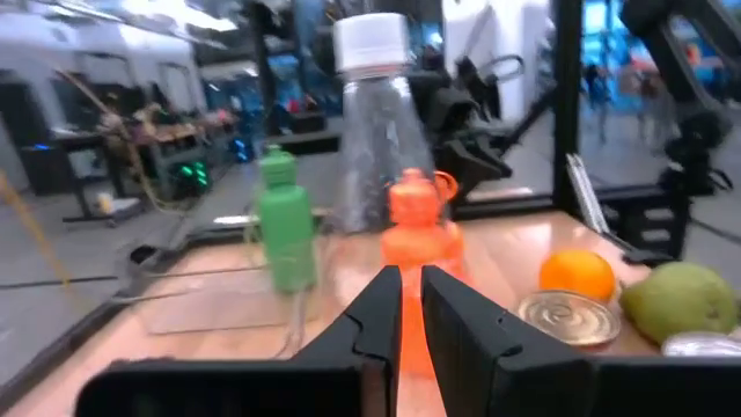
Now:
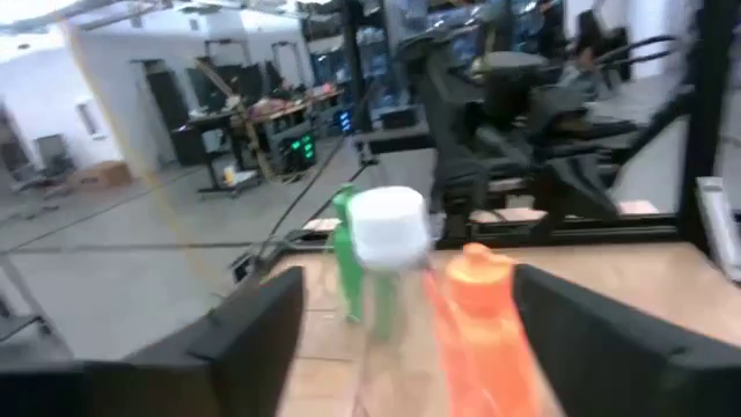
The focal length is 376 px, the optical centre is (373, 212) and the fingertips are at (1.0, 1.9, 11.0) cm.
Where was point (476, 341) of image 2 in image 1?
[417, 242]
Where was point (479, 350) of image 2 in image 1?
[420, 248]
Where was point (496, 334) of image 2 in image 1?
[431, 236]
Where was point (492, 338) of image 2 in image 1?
[429, 239]
